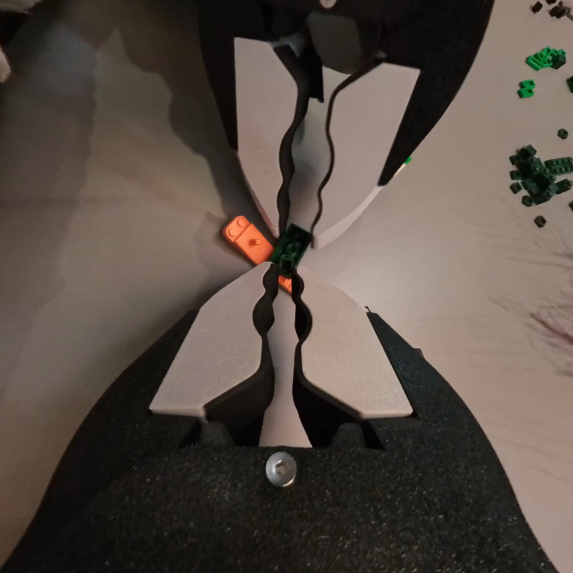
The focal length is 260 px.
nearest pick (the point at (90, 398), the point at (536, 311)) - The point at (90, 398)
the point at (513, 38) camera distance - 27 centimeters
viewer distance to the point at (373, 224) - 19 centimeters
the point at (276, 238) depth - 17 centimeters
farthest of the point at (496, 307) and the point at (53, 34) - The point at (496, 307)
the point at (90, 398) to the point at (536, 311) dist - 32 centimeters
